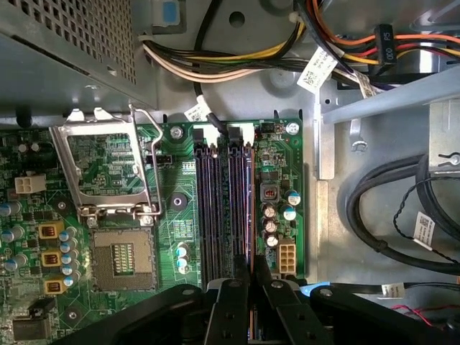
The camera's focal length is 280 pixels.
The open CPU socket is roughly 4.0 centimeters across.
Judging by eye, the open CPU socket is 18.4 centimeters from the camera.
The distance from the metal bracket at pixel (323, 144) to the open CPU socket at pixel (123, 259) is 15.0 centimeters.
